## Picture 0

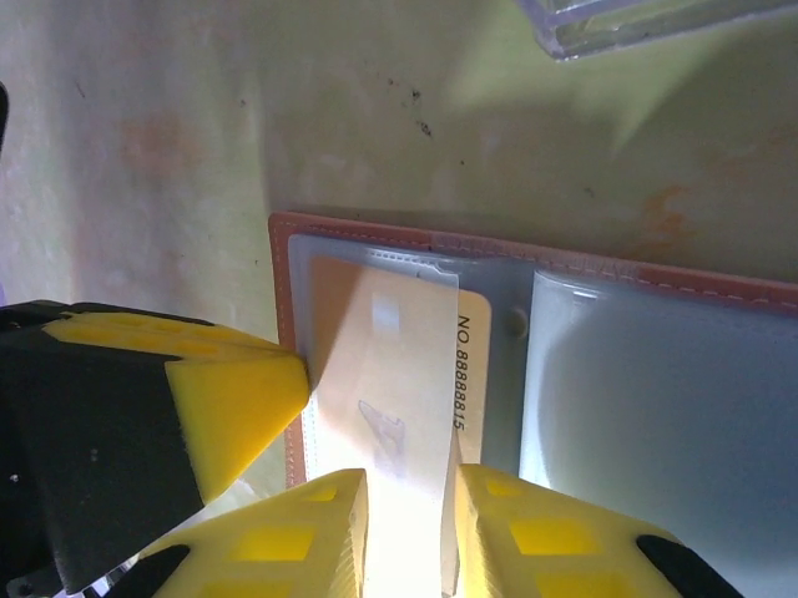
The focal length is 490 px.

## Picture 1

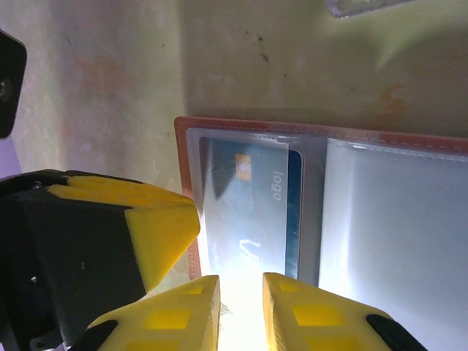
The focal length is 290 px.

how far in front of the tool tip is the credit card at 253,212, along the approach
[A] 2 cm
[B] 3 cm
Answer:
B
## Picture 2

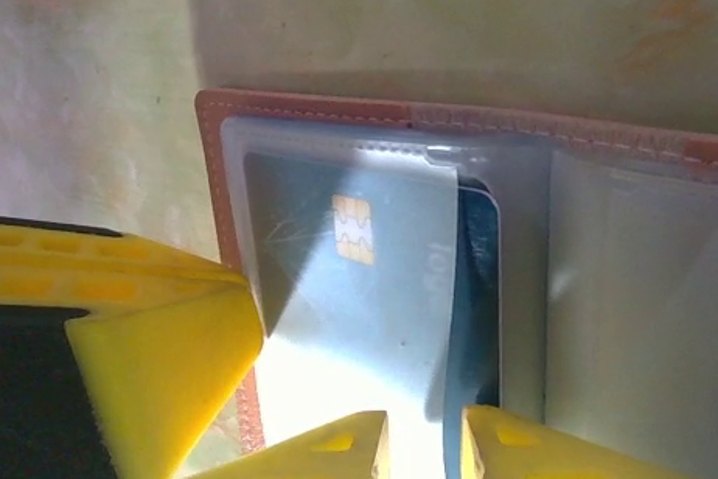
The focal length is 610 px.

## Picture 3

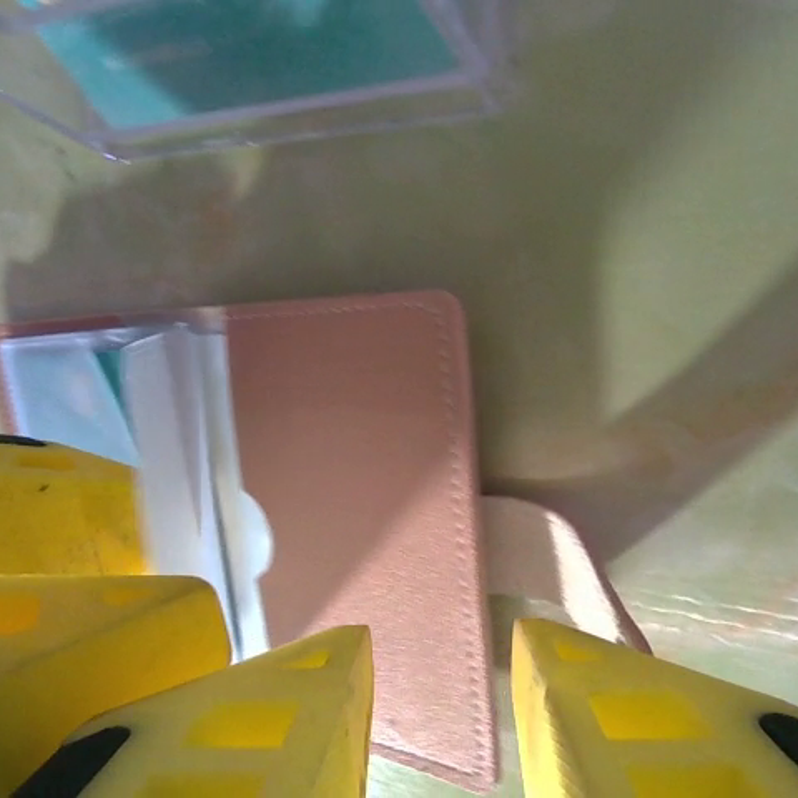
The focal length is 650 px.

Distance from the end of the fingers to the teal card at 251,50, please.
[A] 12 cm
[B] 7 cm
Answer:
A
